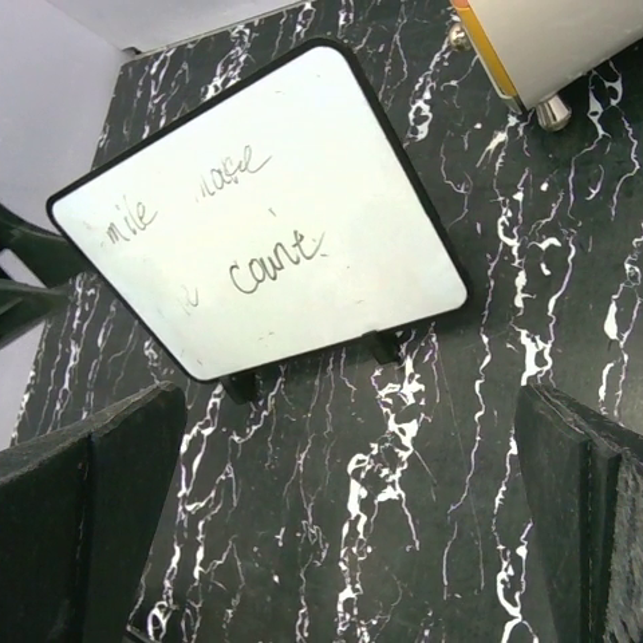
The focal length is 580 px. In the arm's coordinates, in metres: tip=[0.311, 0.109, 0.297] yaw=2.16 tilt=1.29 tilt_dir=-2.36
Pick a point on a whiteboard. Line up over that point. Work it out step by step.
Whiteboard: at (255, 228)
Going straight down, the gripper lands at: (602, 477)
Error right in the picture ~ -0.192 m
Error up in the picture ~ 0.180 m
Picture right, in the arm's axes = (cos(yaw), sin(yaw)) = (cos(2.16), sin(2.16)) = (-0.556, 0.831)
Picture up, in the arm's axes = (-sin(yaw), cos(yaw)) = (-0.831, -0.556)
Move = error right * picture right + error up * picture up = -0.192 * (-0.556, 0.831) + 0.180 * (-0.831, -0.556) = (-0.043, -0.260) m
Goal = tip + move = (0.311, 0.109) + (-0.043, -0.260) = (0.268, -0.151) m
Distance to move = sqrt((-0.043)**2 + (-0.260)**2) = 0.264 m
Lined up before the move (within 0.02 m)? 0.264 >= 0.02, so no
